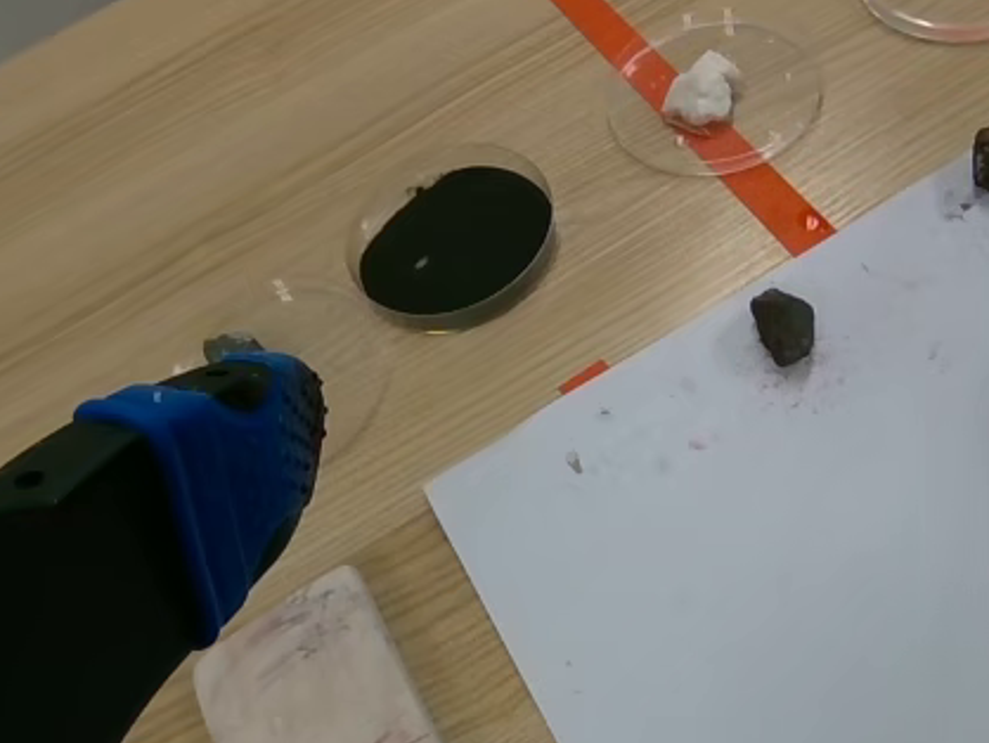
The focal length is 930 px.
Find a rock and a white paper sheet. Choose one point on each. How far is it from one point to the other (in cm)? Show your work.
Rock: at (786, 318), depth ≈ 31.9 cm
White paper sheet: at (850, 694), depth ≈ 27.3 cm
Difference in the image plane ≈ 11.5 cm
Depth difference = 31.9 − 27.3 = 4.6 cm
Distance = √(difference in the image plane² + depth difference²) = √(11.5² + 4.6²) = 12.4 cm
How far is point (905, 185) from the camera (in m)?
0.361
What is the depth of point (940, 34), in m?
0.396
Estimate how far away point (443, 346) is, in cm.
36.6
